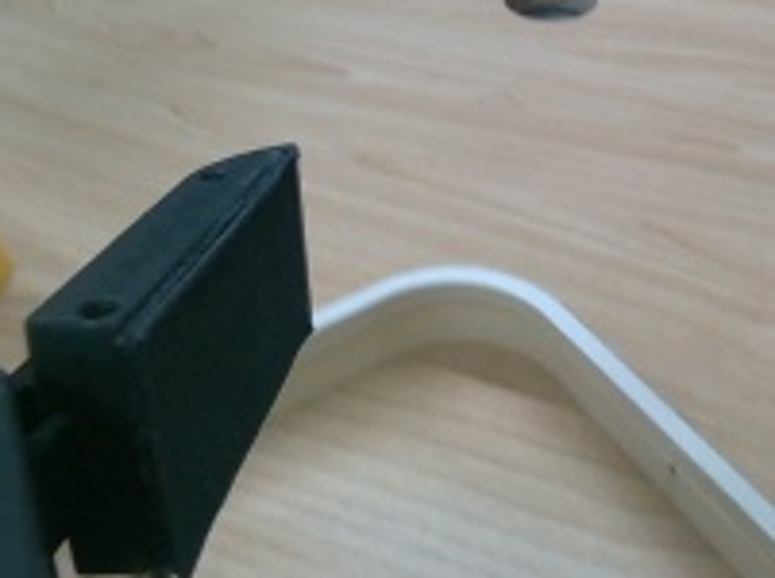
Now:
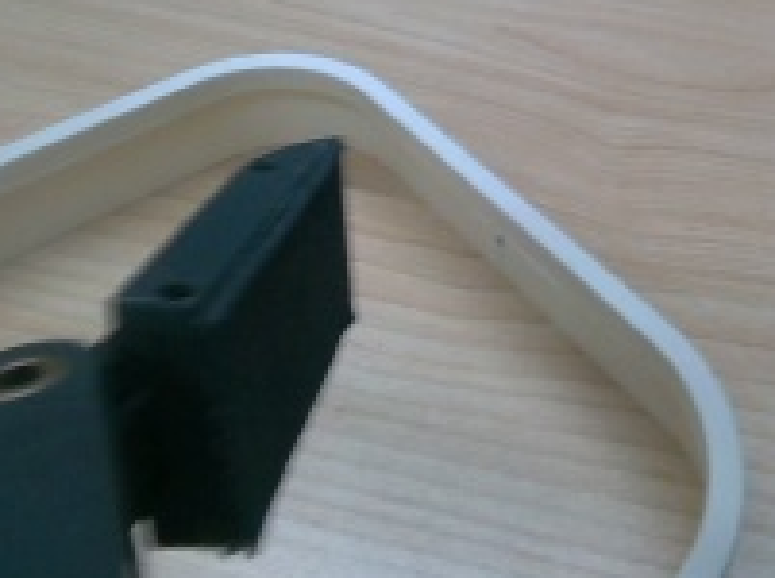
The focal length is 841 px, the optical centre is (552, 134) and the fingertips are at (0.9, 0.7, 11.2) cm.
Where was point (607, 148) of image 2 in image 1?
[757, 361]
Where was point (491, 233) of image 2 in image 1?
[665, 463]
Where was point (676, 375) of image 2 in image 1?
out of view
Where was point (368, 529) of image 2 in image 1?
out of view
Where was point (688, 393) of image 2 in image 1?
out of view
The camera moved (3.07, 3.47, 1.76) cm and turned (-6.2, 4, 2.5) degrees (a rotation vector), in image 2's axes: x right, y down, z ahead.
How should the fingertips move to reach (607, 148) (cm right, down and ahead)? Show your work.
Same point in image 1: (757, 361)
Lens distortion: small
With the camera's turn undone = (757, 361) rotated by (6.2, -4, -2.5) degrees = (699, 256)
Parallax in y = 256 - 148 = 108 px
Pixels from centre = 256 - 134 = 122 px
Depth = (focal length * move down - pixels from centre * move ahead) / parallax = (841 * 3.47 - 122 * 1.76) / 108 = (2918.27 - 214.72) / 108 = 2703.55 / 108 = 25.0 cm
Right of the camera = (x - centre x) * depth / focal length = (607 - 552) * 25.0 / 841 = 1.6 cm
Down from the camera = (y - centre y) * depth / focal length = (148 - 134) * 25.0 / 841 = 0.4 cm
Offset = (right, down, depth) - fingertips = (1.6, 0.4, 25.0) - (0.9, 0.7, 11.2) = (0.7, -0.3, 13.8) cm
Between the fingers? no
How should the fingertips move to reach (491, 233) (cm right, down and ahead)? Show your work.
Same point in image 1: (665, 463)
Lens distortion: small
With the camera's turn undone = (665, 463) rotated by (6.2, -4, -2.5) degrees = (614, 356)
Parallax in x = 614 - 491 = 123 px
Pixels from centre = 614 - 552 = 62 px
Depth = (focal length * move right - pixels from centre * move ahead) / parallax = (841 * 3.07 - 62 * 1.76) / 123 = (2581.87 - 109.12) / 123 = 2472.75 / 123 = 20.1 cm
Right of the camera = (x - centre x) * depth / focal length = (491 - 552) * 20.1 / 841 = -1.5 cm
Down from the camera = (y - centre y) * depth / focal length = (233 - 134) * 20.1 / 841 = 2.4 cm
Offset = (right, down, depth) - fingertips = (-1.5, 2.4, 20.1) - (0.9, 0.7, 11.2) = (-2.4, 1.7, 8.9) cm
Between the fingers? no
